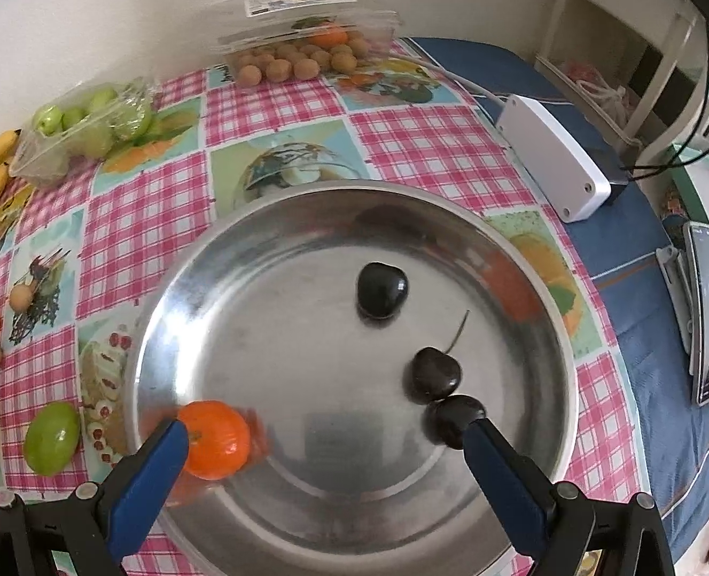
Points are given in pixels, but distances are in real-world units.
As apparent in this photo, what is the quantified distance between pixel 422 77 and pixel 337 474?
1.232 ft

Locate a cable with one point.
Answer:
(472, 85)

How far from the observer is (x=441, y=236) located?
0.190 metres

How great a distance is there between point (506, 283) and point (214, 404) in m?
0.169

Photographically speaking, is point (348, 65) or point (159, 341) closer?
point (159, 341)

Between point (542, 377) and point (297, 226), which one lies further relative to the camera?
point (297, 226)

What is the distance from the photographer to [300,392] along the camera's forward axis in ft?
0.550

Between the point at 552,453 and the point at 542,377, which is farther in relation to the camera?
the point at 542,377

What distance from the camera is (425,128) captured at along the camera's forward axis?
0.847ft

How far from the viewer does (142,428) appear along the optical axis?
0.413 feet

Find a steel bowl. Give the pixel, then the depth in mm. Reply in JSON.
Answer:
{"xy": [432, 521], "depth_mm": 138}

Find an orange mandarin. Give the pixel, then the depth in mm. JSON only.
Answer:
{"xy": [215, 440], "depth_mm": 126}

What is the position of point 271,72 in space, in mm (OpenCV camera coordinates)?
(-79, -227, 280)

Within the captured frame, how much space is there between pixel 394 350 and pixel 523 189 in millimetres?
177

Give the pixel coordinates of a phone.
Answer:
(707, 323)

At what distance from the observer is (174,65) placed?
0.305m

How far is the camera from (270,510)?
5.42 inches

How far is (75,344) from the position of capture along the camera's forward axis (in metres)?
0.170

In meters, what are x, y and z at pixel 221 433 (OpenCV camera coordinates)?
(-0.059, 0.065, 0.128)

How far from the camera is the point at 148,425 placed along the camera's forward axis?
130 mm

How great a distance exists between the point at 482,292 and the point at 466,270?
0.054 feet
